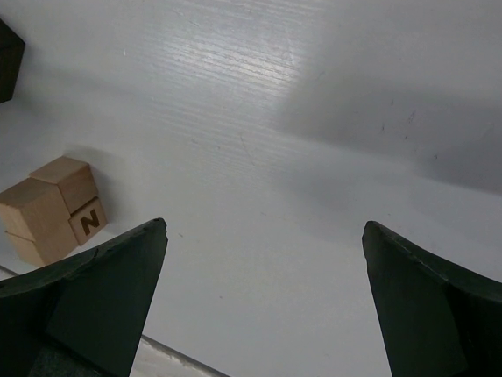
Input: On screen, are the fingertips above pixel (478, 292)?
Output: Yes.
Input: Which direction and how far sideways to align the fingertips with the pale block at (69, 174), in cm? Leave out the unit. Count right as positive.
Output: -14.7
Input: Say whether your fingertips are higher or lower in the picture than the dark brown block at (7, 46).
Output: Lower.
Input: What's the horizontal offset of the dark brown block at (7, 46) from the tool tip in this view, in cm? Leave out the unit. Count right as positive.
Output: -16.5
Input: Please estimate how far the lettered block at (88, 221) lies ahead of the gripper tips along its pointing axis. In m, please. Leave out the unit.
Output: 0.073
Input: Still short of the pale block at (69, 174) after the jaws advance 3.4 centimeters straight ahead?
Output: Yes.
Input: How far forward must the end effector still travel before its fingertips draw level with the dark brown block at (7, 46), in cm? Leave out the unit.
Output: 12.1
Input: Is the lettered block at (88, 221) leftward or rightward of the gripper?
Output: left
